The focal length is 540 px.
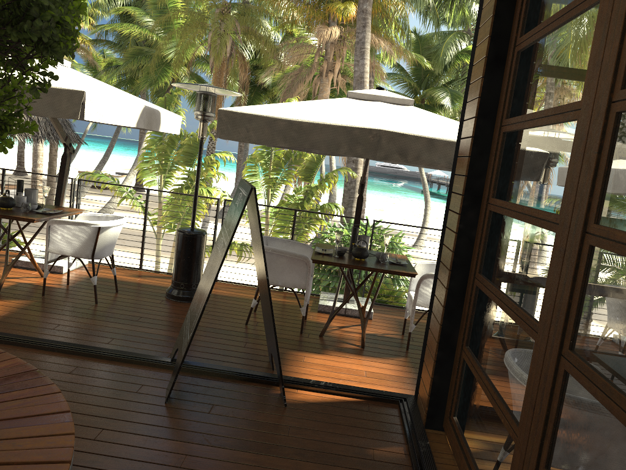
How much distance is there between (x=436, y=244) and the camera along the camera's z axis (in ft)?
93.7

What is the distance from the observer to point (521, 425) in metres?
2.20

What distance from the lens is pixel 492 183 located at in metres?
3.16

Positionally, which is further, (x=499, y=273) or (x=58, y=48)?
(x=499, y=273)

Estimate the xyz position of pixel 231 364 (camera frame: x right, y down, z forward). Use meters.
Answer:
(-0.61, 1.05, 4.08)

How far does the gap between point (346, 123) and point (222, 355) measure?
202 centimetres

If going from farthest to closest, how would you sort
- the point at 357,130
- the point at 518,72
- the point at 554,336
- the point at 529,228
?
the point at 357,130 > the point at 518,72 > the point at 529,228 > the point at 554,336

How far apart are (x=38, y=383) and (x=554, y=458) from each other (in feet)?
6.75

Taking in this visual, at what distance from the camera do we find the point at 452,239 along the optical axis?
3.37 meters

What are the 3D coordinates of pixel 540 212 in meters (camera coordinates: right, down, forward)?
(0.99, -0.05, 2.35)

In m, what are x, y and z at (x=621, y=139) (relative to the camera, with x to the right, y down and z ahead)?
(1.00, -0.28, 1.76)

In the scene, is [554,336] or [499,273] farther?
[499,273]

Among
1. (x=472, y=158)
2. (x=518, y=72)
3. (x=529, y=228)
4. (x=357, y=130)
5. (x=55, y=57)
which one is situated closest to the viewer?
(x=55, y=57)

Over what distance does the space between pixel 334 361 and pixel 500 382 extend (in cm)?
200

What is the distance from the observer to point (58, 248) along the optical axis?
5.02m

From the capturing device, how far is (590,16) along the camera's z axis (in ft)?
7.04

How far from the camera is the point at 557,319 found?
2.00 metres

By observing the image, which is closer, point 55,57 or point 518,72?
point 55,57

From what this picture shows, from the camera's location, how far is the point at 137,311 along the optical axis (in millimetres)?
5007

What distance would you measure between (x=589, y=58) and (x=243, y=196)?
2117mm

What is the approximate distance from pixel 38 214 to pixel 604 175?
4782 mm

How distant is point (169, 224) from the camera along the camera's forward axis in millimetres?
12610

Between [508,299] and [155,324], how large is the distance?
125 inches
